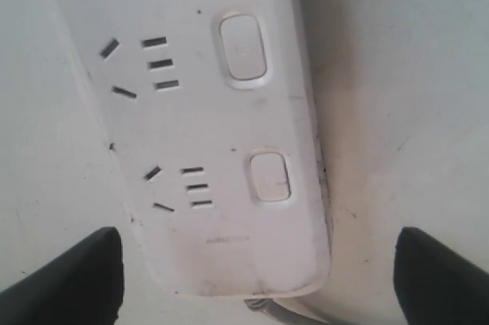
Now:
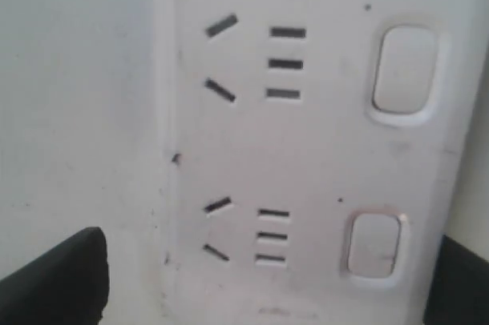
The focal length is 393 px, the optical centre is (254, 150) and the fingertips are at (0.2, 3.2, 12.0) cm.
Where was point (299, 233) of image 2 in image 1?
[215, 180]
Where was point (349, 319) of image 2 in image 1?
[269, 233]
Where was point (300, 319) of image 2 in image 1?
[237, 242]
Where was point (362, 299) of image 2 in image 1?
[274, 217]
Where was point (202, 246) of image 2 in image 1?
[152, 205]
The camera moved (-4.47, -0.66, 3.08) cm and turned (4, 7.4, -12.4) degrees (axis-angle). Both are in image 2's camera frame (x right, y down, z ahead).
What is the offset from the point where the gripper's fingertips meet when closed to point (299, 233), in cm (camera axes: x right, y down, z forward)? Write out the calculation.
Match in image 1: (215, 180)
Lens distortion: small
With the camera's turn undone = (215, 180) rotated by (-4, -7.4, 12.4) degrees = (154, 194)
Shift in x = 154 − 299 = -145 px
Pixels from centre = 154 − 254 = -100 px
Depth = (focal length × move right − pixels from centre × move ahead) ÷ shift = (393 × (-4.47) − (-100) × 3.08) ÷ (-145) = (-1756.71 − (-308)) ÷ (-145) = -1448.71 ÷ (-145) = 10.0 cm
Right of the camera = (x − centre x) × depth ÷ focal length = (299 − 254) × 10.0 ÷ 393 = 1.1 cm
Down from the camera = (y − centre y) × depth ÷ focal length = (233 − 150) × 10.0 ÷ 393 = 2.1 cm
From the fingertips = (right, down, depth) − fingertips = (1.1, 2.1, 10.0) − (0.2, 3.2, 12.0) = (0.9, -1.1, -2.0) cm
Between the fingers? maybe
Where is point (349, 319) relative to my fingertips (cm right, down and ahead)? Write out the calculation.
Match in image 1: (269, 233)
Lens distortion: small
With the camera's turn undone = (269, 233) rotated by (-4, -7.4, 12.4) degrees = (197, 258)
Shift in x = 197 − 349 = -152 px
Pixels from centre = 197 − 254 = -57 px
Depth = (focal length × move right − pixels from centre × move ahead) ÷ shift = (393 × (-4.47) − (-57) × 3.08) ÷ (-152) = (-1756.71 − (-175.56)) ÷ (-152) = -1581.15 ÷ (-152) = 10.4 cm
Right of the camera = (x − centre x) × depth ÷ focal length = (349 − 254) × 10.4 ÷ 393 = 2.5 cm
Down from the camera = (y − centre y) × depth ÷ focal length = (319 − 150) × 10.4 ÷ 393 = 4.5 cm
From the fingertips = (right, down, depth) − fingertips = (2.5, 4.5, 10.4) − (0.2, 3.2, 12.0) = (2.3, 1.3, -1.6) cm
Between the fingers? maybe
